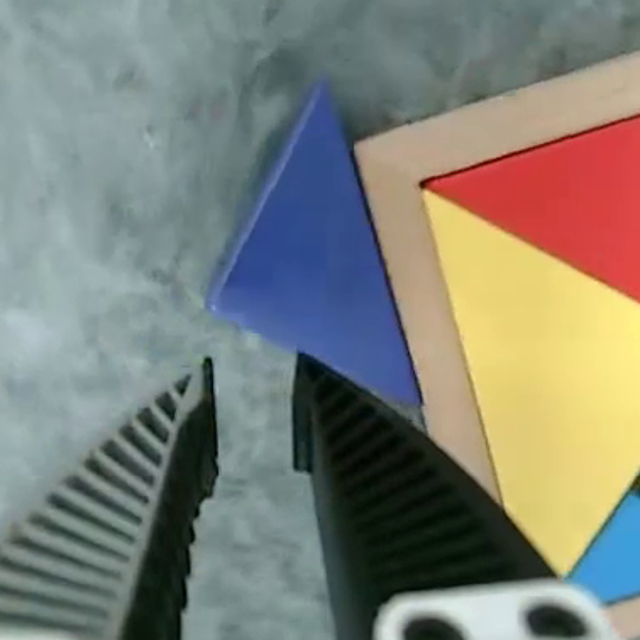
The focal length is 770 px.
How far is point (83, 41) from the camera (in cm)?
14.1
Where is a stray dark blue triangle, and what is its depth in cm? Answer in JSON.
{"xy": [308, 246], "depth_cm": 14.0}
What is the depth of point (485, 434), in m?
0.155
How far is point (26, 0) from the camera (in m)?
0.138
